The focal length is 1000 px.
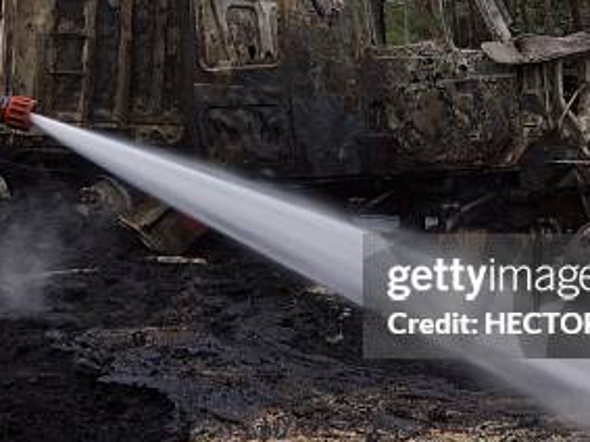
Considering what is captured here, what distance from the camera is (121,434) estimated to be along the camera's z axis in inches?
155

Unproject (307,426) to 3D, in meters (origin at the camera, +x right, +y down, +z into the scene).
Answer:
(0.05, 0.80, 4.02)

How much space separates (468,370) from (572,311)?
0.62 m

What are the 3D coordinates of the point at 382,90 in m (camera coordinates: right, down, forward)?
(0.51, -0.76, 5.87)

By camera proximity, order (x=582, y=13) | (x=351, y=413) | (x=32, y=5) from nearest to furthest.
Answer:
(x=351, y=413) < (x=582, y=13) < (x=32, y=5)

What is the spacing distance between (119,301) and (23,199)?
2609 millimetres

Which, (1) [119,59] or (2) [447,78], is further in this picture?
(1) [119,59]

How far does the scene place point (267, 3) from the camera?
250 inches

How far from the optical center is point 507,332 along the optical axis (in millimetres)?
5478

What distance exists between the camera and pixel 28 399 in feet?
14.3

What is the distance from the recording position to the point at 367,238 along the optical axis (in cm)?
588

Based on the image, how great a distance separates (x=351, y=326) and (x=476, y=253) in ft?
2.66

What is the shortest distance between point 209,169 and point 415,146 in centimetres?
170

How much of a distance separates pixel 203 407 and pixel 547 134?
2408 millimetres

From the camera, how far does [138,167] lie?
7009 mm

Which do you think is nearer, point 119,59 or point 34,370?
point 34,370

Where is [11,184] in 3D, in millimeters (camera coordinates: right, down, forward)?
(-2514, -322, 8796)

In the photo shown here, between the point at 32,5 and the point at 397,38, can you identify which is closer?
the point at 397,38

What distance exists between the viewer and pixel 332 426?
402 cm

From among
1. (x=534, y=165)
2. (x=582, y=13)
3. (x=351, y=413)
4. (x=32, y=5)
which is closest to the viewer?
(x=351, y=413)

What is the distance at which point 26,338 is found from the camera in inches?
210

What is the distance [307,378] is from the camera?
188 inches

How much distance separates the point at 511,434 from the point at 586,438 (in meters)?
0.28
